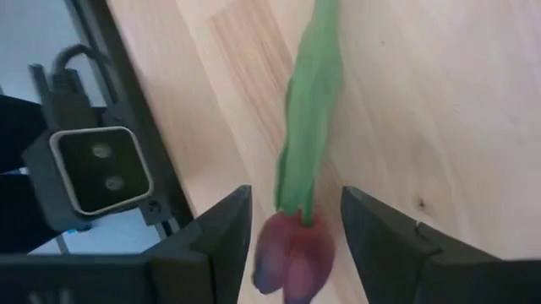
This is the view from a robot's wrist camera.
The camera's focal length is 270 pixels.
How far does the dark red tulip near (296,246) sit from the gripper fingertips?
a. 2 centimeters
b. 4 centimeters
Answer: a.
